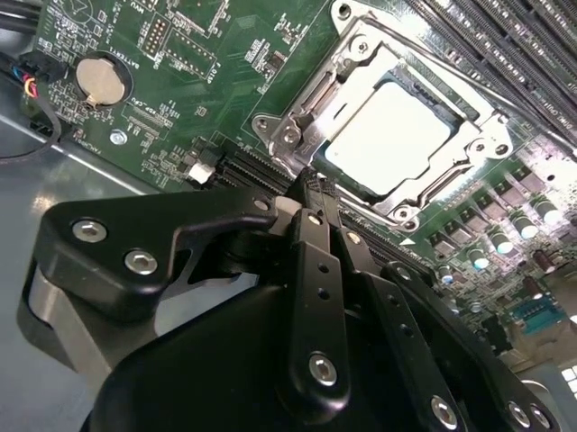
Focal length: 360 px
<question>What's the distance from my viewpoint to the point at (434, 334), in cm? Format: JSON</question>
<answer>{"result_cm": 9.9}</answer>
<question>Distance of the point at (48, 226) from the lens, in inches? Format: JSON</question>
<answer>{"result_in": 2.6}</answer>
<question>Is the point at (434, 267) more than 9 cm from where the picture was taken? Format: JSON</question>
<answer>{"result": true}</answer>
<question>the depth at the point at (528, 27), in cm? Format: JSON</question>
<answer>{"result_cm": 13.0}</answer>
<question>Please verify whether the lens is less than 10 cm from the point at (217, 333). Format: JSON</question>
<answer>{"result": true}</answer>
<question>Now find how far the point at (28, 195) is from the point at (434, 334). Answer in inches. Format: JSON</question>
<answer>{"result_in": 6.3}</answer>
